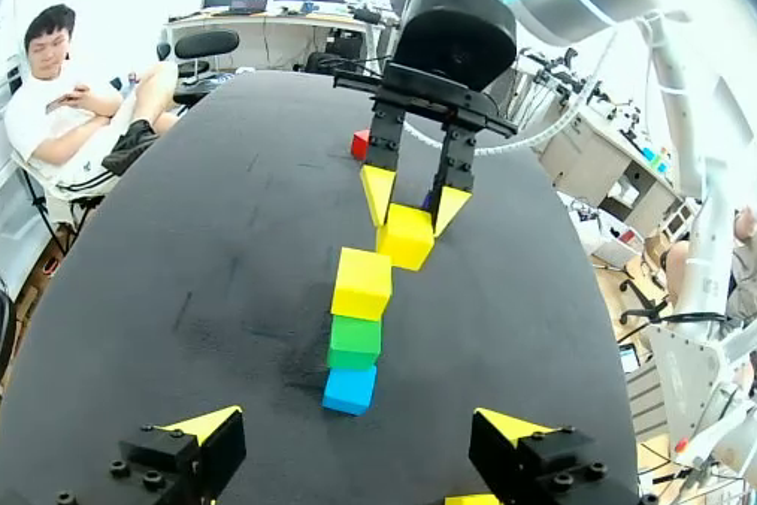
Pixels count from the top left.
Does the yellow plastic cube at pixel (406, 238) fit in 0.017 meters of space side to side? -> no
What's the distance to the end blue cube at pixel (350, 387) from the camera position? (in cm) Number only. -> 20.1
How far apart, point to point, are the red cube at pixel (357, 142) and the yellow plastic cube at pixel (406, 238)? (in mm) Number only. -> 261
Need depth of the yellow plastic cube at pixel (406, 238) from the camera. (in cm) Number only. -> 18.9
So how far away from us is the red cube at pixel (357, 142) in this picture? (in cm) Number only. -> 38.4
